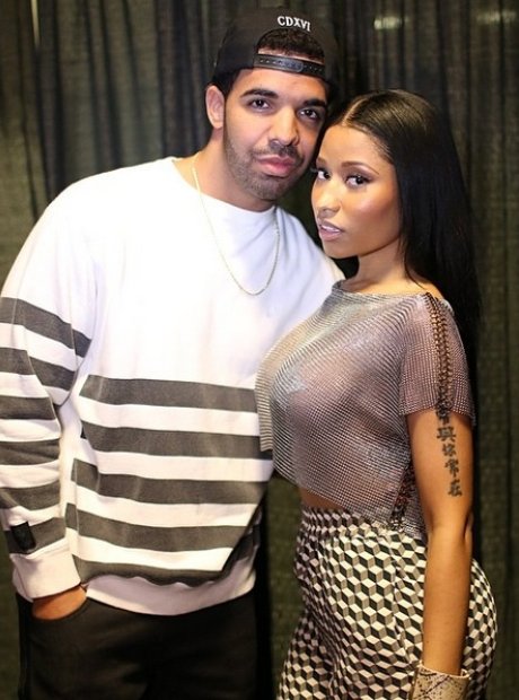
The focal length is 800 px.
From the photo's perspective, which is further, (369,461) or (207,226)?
(207,226)

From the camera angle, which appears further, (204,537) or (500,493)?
(500,493)

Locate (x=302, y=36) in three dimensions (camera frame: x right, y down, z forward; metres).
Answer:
(0.08, -0.56, 1.43)

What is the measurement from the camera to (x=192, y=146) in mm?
1796

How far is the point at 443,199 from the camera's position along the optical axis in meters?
1.25

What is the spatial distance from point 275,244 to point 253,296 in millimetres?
137

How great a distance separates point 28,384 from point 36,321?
0.11 m

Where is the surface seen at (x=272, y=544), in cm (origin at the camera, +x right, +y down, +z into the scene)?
(3, 45, 186)

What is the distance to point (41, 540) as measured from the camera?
1.38m

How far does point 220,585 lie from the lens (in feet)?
4.94

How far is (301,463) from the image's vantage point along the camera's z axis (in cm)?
130

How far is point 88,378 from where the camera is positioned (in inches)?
56.5

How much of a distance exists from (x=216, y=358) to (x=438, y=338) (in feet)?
1.48

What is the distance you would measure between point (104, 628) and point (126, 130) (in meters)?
1.06

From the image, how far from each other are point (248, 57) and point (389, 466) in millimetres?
768

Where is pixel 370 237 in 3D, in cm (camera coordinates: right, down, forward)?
(18, -18, 127)

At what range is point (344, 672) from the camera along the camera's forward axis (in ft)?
4.01

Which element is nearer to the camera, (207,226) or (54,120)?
(207,226)

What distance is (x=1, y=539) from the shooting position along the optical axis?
1.84 meters

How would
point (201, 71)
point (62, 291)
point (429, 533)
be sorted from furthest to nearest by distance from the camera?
point (201, 71), point (62, 291), point (429, 533)

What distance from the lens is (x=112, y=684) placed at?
1.43 meters

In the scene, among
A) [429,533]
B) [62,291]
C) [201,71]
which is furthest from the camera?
[201,71]

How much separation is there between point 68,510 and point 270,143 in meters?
0.76
